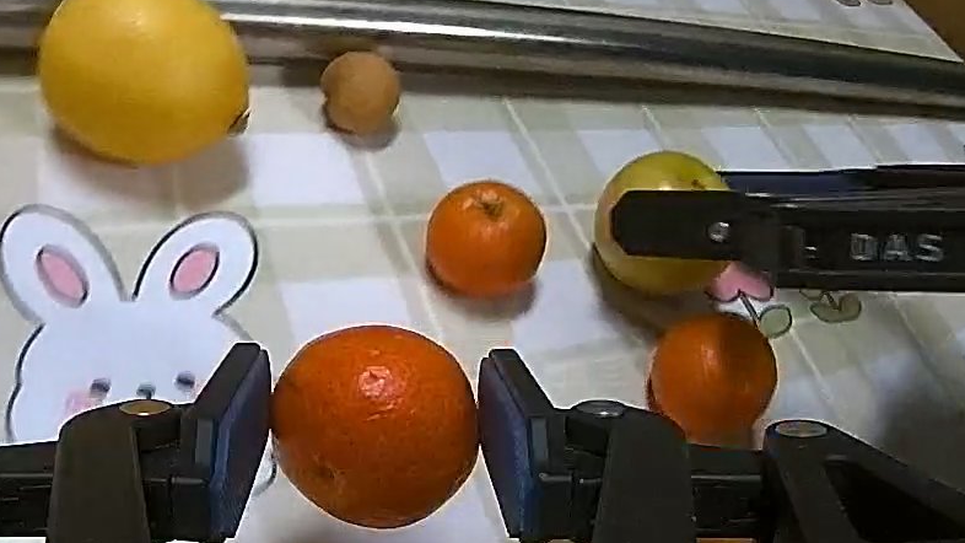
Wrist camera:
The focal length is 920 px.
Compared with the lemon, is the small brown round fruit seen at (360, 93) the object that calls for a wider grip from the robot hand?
no

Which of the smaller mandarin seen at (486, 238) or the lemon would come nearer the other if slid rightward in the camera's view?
the lemon

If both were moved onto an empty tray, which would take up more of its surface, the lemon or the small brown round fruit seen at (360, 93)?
the lemon

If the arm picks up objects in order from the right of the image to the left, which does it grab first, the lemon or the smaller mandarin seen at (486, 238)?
the smaller mandarin

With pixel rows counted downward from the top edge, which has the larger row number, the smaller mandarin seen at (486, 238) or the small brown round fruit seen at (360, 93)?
the smaller mandarin

